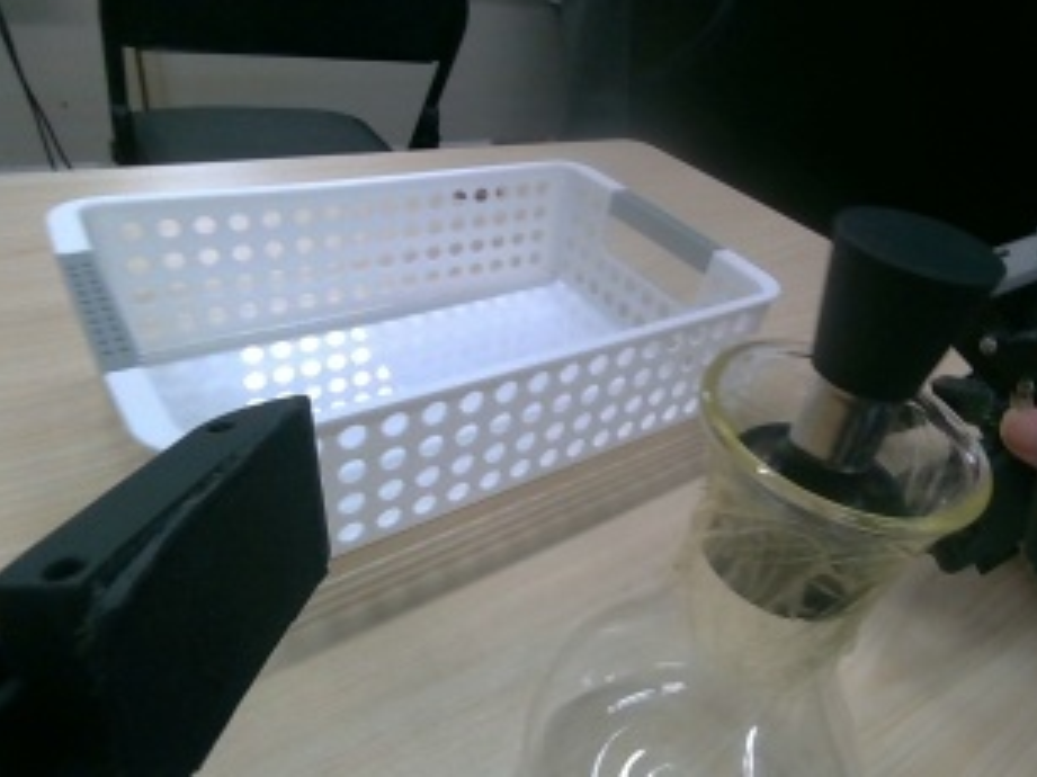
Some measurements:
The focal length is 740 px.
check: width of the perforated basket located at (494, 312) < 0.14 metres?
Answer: no
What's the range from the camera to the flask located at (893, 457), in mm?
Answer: 131 millimetres
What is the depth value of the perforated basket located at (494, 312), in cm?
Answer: 41.9 centimetres
